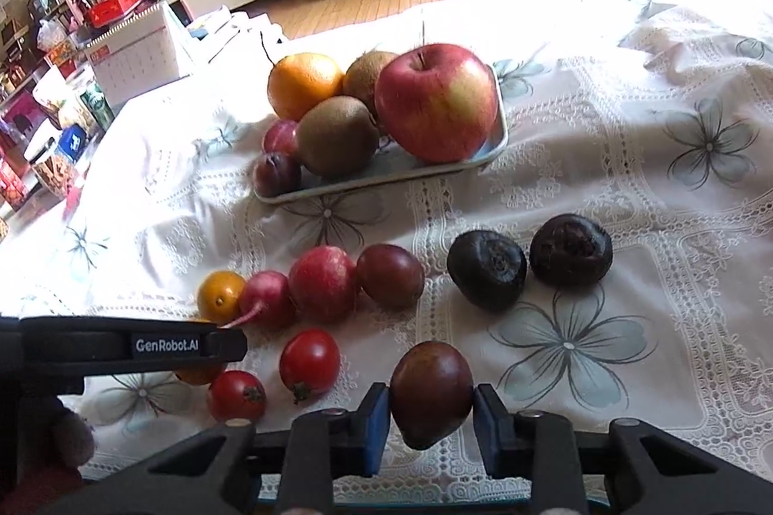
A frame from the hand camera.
Width across the dark wrinkled round fruit at (571,251), please. [cm] Roughly is fine. Answer in JSON.
Answer:
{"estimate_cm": 4}
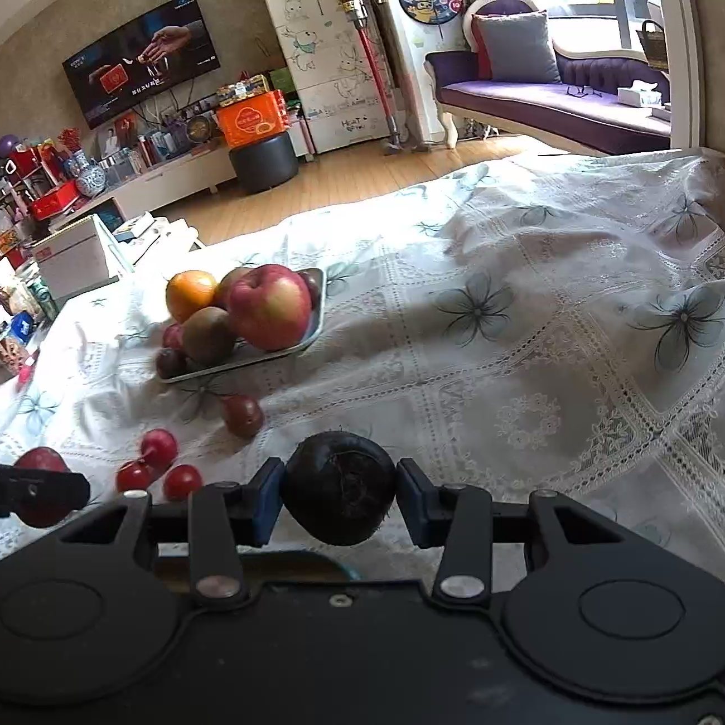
Width across the red apple at (269,303), please. [cm] Roughly is fine. Answer in JSON.
Answer:
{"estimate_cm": 7}
